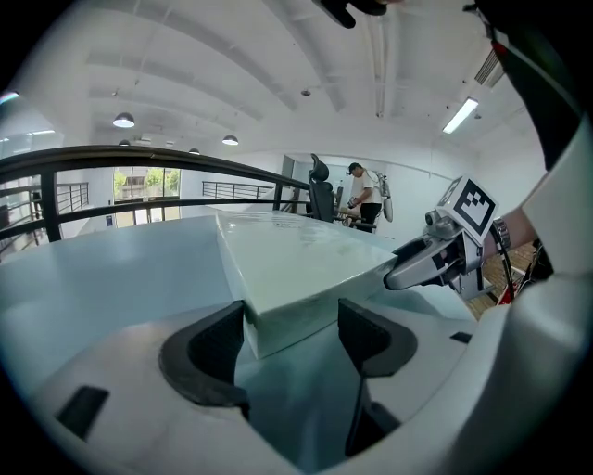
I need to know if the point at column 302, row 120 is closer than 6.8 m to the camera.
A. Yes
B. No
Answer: A
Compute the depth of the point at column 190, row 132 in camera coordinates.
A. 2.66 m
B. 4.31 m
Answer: B
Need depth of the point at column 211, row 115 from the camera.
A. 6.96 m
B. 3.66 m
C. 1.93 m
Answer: B
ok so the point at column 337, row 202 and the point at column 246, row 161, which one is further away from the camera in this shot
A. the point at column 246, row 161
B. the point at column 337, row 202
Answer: A
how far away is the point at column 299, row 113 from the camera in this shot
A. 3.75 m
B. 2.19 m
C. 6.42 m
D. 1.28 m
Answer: A
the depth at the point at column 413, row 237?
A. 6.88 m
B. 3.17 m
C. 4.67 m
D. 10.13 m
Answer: B
